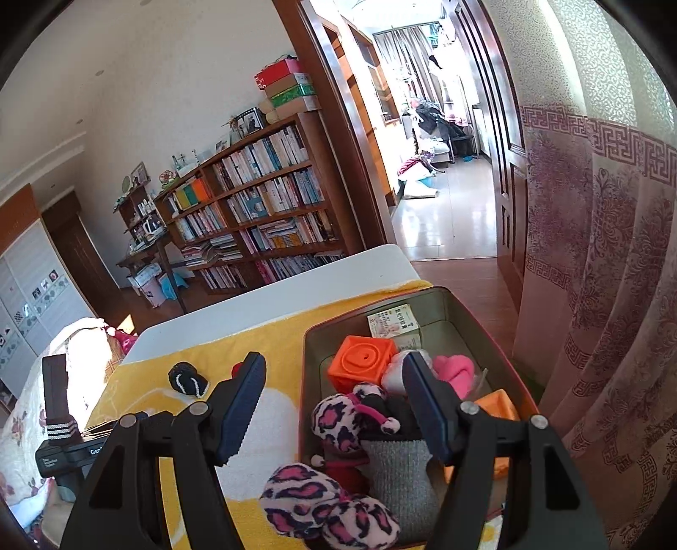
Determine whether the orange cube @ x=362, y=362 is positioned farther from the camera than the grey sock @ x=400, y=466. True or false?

true

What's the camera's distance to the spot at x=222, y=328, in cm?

50.0 centimetres

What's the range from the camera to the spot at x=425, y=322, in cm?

31.0 centimetres

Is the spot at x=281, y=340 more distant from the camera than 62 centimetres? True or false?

false

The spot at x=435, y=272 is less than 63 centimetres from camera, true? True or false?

false

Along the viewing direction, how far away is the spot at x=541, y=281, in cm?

56.0 centimetres

